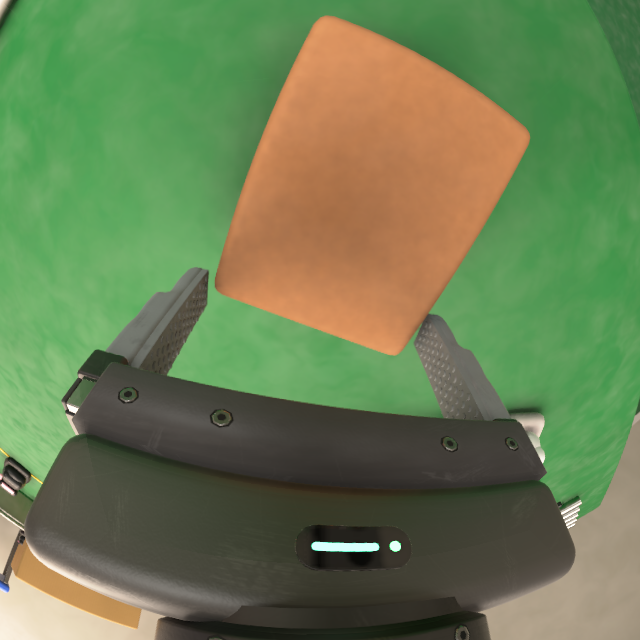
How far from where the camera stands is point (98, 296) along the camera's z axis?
8.94 inches

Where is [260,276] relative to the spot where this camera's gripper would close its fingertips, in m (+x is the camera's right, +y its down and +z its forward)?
(-0.025, -0.013, -0.022)

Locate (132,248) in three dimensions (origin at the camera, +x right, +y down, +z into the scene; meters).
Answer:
(-0.144, -0.055, 0.204)

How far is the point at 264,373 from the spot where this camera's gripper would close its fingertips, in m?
0.136

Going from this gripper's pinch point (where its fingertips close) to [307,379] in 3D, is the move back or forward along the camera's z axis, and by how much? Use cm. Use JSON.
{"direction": "forward", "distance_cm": 11.9}

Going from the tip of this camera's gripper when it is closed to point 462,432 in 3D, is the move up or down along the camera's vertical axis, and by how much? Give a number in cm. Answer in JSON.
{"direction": "down", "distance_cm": 3.3}

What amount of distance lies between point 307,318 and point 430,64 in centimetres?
12.0

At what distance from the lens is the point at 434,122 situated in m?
0.094

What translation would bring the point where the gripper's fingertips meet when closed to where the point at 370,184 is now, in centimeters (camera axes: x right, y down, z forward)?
(2.0, -4.5, -4.4)

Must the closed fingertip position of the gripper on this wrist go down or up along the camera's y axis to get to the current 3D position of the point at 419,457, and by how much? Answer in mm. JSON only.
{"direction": "down", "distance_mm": 35}

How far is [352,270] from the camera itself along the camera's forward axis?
0.129 metres

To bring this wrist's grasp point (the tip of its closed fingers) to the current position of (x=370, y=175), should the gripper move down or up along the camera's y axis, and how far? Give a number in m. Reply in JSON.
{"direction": "up", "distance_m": 0.048}

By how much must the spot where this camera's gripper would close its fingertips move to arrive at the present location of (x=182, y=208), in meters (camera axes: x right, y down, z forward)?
(-0.093, -0.071, 0.037)

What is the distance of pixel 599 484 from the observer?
1.694 feet

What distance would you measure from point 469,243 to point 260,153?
0.093 meters

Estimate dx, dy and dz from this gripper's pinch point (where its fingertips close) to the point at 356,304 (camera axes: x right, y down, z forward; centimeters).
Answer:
(1.7, -0.1, -1.5)

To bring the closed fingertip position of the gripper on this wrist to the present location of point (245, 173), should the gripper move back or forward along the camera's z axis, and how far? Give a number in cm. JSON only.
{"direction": "forward", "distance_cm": 2.5}

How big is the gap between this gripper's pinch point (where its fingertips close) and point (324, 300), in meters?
0.016

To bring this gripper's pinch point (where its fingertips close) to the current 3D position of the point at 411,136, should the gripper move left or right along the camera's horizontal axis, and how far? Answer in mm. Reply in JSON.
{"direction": "right", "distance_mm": 35}
